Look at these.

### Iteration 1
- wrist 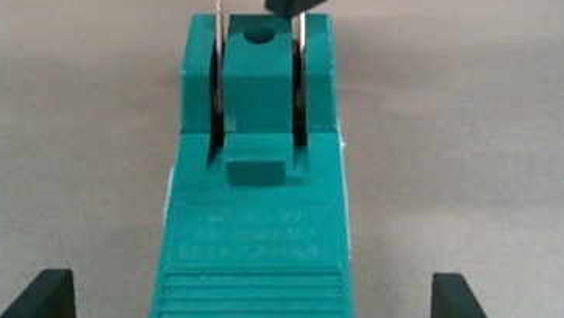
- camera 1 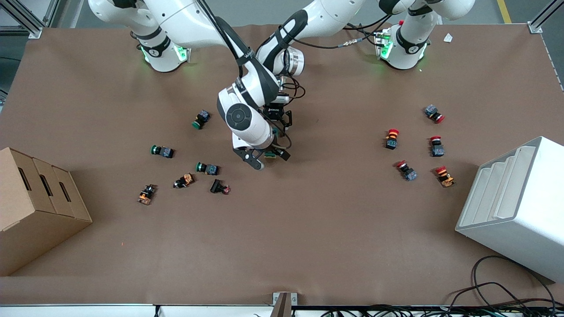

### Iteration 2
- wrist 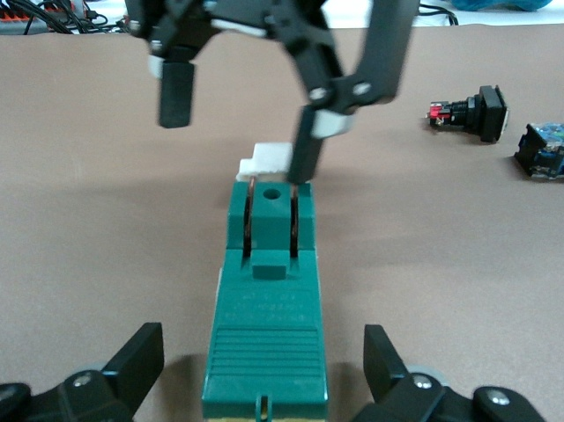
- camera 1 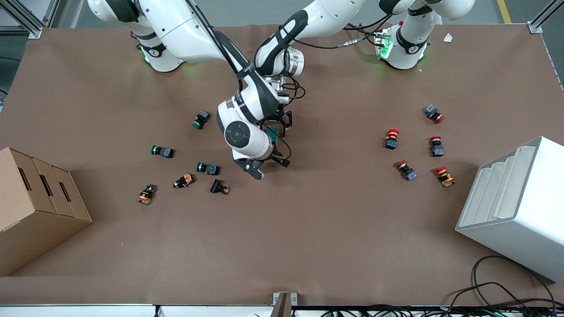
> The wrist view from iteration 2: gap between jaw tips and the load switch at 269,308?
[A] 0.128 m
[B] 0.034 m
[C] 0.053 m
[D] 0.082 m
[B]
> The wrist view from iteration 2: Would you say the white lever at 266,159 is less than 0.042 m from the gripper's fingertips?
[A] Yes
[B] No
[B]
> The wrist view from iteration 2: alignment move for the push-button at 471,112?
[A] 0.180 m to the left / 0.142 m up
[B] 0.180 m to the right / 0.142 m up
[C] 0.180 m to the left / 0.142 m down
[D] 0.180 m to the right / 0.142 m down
[B]
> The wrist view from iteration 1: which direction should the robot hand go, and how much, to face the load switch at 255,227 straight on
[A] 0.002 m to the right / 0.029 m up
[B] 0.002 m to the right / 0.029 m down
[A]
